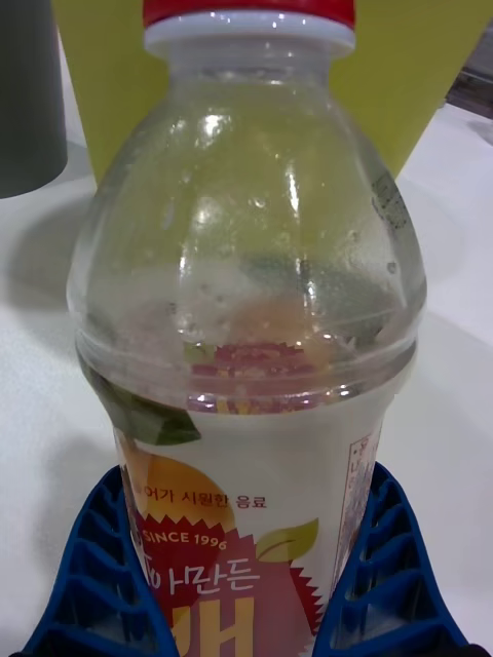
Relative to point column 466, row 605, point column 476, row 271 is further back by 7 in.
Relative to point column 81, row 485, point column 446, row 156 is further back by 13 in.
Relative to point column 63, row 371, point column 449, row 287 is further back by 4 in.
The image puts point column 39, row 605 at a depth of 7 in.
